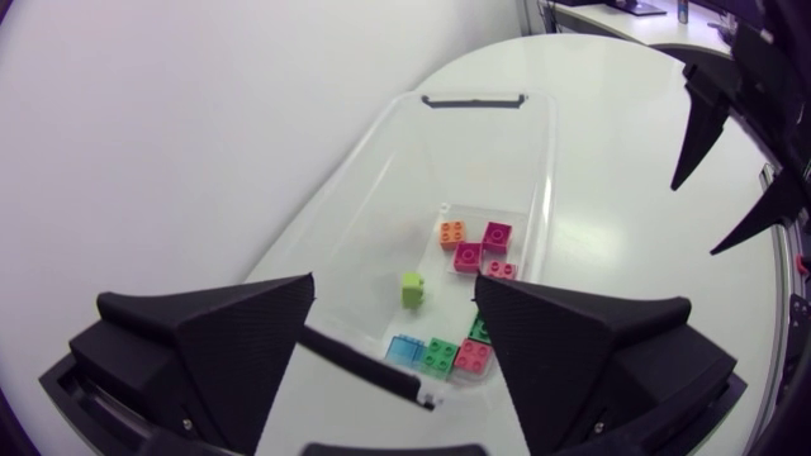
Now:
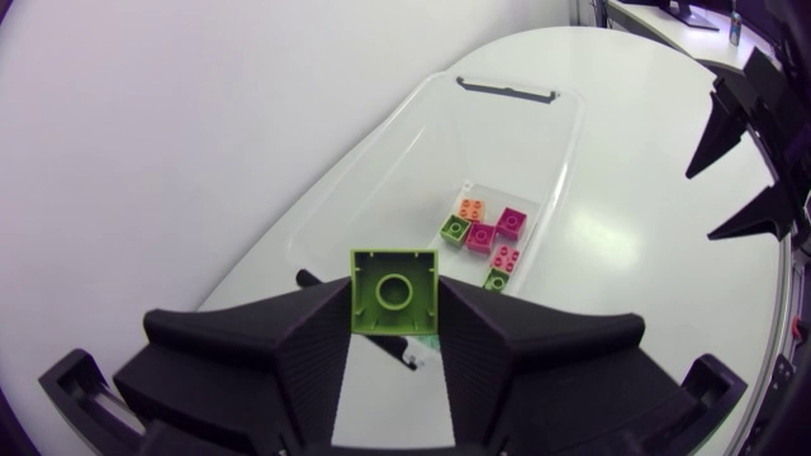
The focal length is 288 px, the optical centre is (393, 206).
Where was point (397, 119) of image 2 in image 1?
[365, 146]
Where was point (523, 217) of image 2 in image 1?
[509, 228]
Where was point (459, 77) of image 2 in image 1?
[424, 96]
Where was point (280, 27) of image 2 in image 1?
[237, 66]
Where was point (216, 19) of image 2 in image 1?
[172, 62]
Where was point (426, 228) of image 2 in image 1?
[408, 258]
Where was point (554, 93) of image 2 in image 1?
[522, 96]
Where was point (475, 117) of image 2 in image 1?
[444, 135]
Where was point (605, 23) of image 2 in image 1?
[554, 29]
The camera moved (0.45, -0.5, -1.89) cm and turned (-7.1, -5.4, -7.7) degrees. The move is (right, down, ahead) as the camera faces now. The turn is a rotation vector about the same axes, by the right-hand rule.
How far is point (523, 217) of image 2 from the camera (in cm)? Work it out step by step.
Match in image 1: (509, 228)
Lens distortion: too large to triangulate
Depth ≈ 34.6 cm
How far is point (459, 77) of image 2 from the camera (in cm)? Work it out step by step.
Match in image 1: (424, 96)
Lens distortion: too large to triangulate
Depth ≈ 31.0 cm
